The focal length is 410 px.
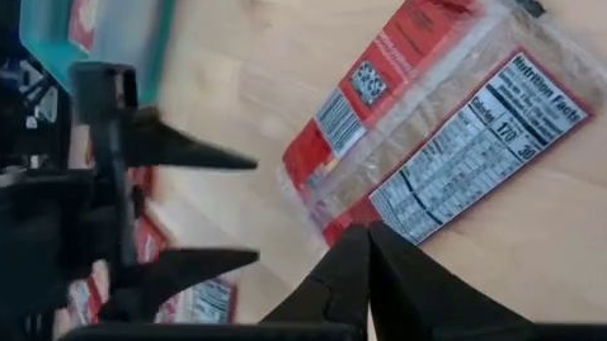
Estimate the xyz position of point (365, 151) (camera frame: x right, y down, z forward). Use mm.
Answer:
(37, -11, 246)

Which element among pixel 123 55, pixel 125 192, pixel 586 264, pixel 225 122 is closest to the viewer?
pixel 586 264

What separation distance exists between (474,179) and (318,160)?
0.11 metres

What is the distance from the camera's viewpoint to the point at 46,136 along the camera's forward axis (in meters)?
0.60

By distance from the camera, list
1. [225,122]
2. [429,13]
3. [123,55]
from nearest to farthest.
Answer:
[429,13] < [225,122] < [123,55]

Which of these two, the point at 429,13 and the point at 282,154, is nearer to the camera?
the point at 429,13

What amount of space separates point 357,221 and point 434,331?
19.7cm

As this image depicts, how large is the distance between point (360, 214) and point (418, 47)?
10.3cm

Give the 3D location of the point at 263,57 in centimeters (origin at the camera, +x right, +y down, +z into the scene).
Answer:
(-3.0, -8.5, 31.1)

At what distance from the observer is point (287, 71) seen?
293 mm

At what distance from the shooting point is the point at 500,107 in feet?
0.62

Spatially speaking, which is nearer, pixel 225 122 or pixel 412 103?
pixel 412 103

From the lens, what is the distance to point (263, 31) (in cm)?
31.0

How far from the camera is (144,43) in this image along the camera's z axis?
0.40m

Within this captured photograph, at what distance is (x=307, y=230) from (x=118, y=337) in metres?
0.25

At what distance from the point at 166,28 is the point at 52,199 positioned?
25.2cm

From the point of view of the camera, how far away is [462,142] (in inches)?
7.92

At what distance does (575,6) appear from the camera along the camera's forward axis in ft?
0.55

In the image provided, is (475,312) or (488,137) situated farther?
(488,137)

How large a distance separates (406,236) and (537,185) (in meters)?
0.07

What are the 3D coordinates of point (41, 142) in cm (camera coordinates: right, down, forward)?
(-37.5, -4.0, 60.1)

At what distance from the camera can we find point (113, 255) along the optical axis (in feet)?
0.82

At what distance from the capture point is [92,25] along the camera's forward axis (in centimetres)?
48.7
